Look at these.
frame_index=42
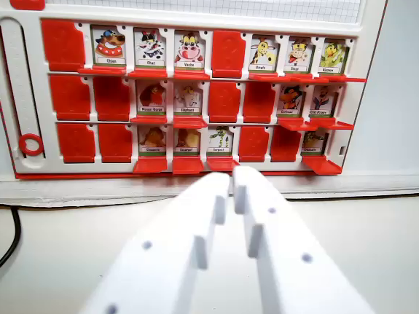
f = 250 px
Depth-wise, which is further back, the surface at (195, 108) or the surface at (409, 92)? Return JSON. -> {"value": "surface at (409, 92)"}
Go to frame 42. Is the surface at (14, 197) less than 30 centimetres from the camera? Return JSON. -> {"value": true}
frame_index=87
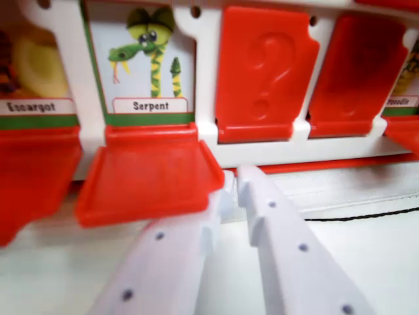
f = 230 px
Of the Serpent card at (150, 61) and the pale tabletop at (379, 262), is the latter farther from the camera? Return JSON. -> {"value": true}
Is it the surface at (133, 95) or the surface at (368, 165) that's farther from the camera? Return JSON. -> {"value": "surface at (368, 165)"}
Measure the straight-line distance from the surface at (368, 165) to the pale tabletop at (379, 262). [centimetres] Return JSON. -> {"value_cm": 5.2}
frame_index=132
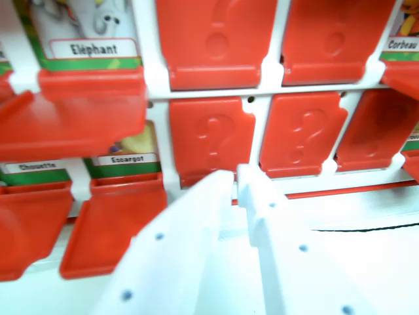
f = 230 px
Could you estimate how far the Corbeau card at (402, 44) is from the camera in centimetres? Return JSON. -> {"value_cm": 7.3}
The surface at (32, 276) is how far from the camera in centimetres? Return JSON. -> {"value_cm": 10.6}
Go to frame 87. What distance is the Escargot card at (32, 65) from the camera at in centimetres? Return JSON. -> {"value_cm": 5.7}
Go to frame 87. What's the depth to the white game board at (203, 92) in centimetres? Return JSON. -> {"value_cm": 6.5}
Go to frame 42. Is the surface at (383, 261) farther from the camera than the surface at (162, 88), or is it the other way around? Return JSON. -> {"value": "surface at (383, 261)"}
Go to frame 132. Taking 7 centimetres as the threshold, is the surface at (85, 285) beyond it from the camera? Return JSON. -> {"value": true}
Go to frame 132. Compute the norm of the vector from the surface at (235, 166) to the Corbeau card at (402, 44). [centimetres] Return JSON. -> {"value_cm": 6.8}
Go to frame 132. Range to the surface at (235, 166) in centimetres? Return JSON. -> {"value_cm": 8.5}
